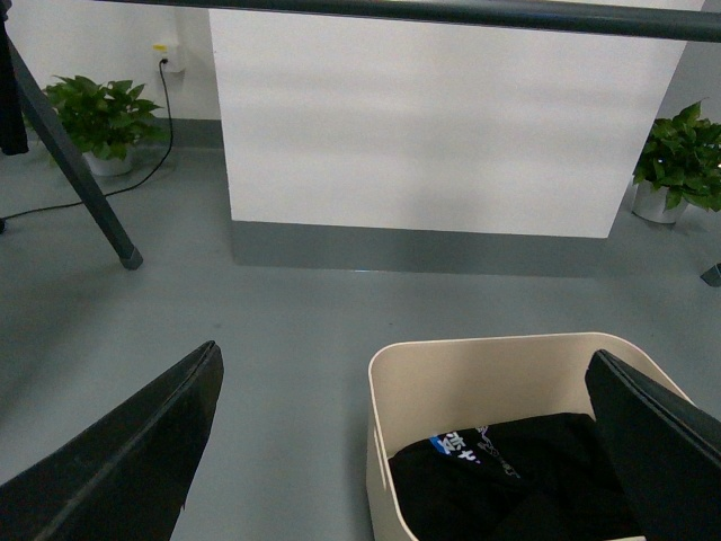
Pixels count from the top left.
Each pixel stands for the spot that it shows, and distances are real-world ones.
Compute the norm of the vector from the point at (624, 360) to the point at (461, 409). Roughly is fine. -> 224 millimeters
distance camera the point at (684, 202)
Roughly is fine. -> 1409 millimeters
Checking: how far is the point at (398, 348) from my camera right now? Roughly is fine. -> 543 millimeters
